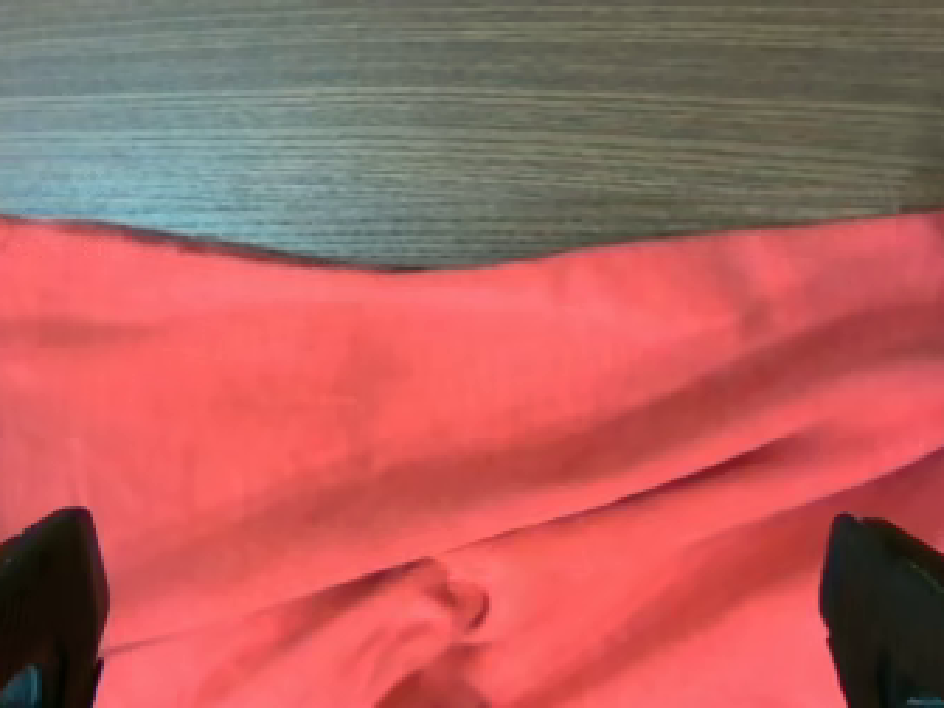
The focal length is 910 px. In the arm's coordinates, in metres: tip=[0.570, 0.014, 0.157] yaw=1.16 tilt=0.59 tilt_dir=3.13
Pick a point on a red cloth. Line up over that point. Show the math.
Red cloth: pixel (464, 490)
Where the gripper would land: (631, 413)
Offset right in the image ~ -0.047 m
Offset up in the image ~ -0.024 m
Image right, in the arm's axes = (cos(yaw), sin(yaw)) = (cos(1.16), sin(1.16)) = (0.399, 0.917)
Image up, in the arm's axes = (-sin(yaw), cos(yaw)) = (-0.917, 0.399)
Move = offset right * image right + offset up * image up = -0.047 * (0.399, 0.917) + (-0.024) * (-0.917, 0.399) = (0.003, -0.053) m
Goal = tip + move = (0.570, 0.014) + (0.003, -0.053) = (0.573, -0.039) m
Distance to move = sqrt(0.003**2 + (-0.053)**2) = 0.053 m
Lined up before moving (within 0.02 m)? 0.053 >= 0.02, so no
